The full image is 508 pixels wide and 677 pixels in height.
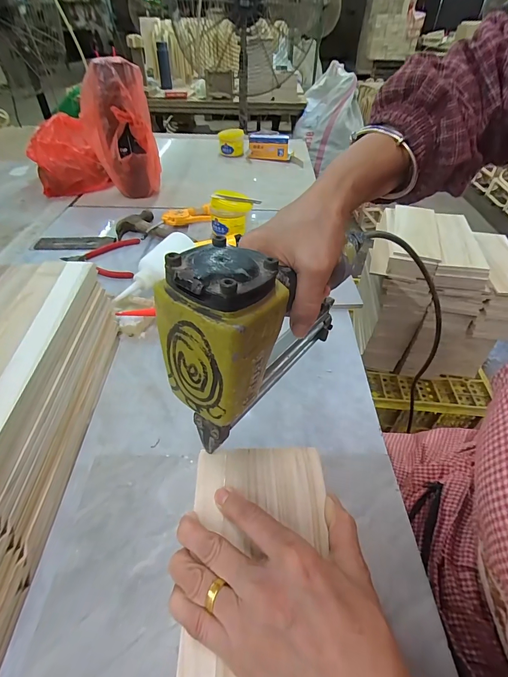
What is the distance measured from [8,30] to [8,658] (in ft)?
6.204

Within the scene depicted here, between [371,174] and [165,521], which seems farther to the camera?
[165,521]

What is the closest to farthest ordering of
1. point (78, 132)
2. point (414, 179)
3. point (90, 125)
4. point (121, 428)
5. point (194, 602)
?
point (194, 602), point (414, 179), point (121, 428), point (90, 125), point (78, 132)

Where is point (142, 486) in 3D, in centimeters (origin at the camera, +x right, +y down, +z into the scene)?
(-10.7, 14.1, 32.4)

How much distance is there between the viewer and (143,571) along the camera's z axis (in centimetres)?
27.7

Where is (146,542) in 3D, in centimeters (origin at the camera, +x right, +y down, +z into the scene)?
(-9.2, 17.5, 29.1)

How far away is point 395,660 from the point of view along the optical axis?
16.3cm

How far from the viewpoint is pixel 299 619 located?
0.561 feet

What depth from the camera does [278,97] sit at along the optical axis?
1.674m

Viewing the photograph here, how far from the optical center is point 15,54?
1.356 meters

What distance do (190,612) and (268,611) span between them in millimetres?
50

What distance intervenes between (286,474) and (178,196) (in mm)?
816

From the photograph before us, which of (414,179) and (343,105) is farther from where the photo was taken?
(343,105)

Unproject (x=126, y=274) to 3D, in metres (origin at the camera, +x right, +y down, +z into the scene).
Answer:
(-0.219, -0.109, 0.582)

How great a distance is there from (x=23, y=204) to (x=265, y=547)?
935mm

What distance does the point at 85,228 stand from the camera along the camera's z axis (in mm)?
737

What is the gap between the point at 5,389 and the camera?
26.5 centimetres

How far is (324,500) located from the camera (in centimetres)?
25.4

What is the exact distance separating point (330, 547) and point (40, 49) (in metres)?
1.929

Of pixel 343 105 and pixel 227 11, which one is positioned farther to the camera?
pixel 343 105

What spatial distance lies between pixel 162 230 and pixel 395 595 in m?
0.657

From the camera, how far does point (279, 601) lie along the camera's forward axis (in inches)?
6.92

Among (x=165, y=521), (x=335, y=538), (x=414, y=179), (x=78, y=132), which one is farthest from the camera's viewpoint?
(x=78, y=132)
